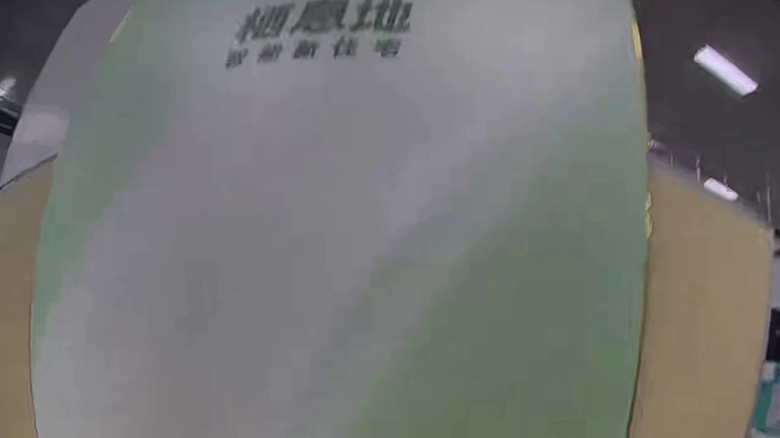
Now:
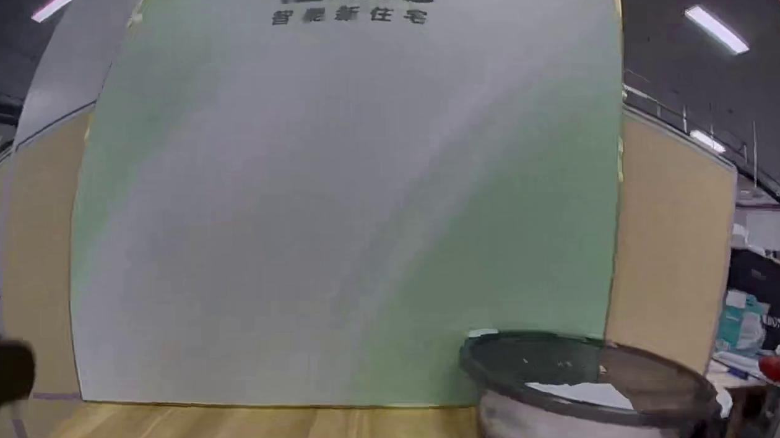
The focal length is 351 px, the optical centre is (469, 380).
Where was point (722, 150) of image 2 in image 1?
[735, 198]
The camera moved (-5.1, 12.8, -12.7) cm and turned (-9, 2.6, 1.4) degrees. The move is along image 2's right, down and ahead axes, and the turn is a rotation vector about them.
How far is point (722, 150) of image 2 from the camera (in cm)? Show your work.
Same point in image 1: (735, 198)
Lens distortion: too large to triangulate
Depth ≈ 427.2 cm
